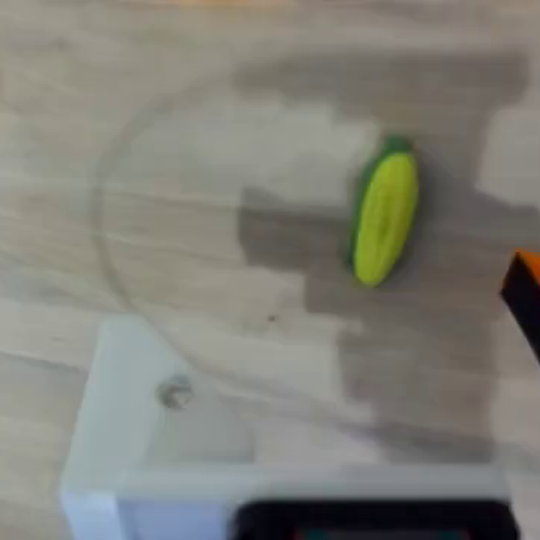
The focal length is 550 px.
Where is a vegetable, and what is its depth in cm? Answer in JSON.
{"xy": [384, 212], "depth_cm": 32.2}
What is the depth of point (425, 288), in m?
0.359
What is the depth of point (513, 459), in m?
0.357
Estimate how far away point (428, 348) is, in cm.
36.1
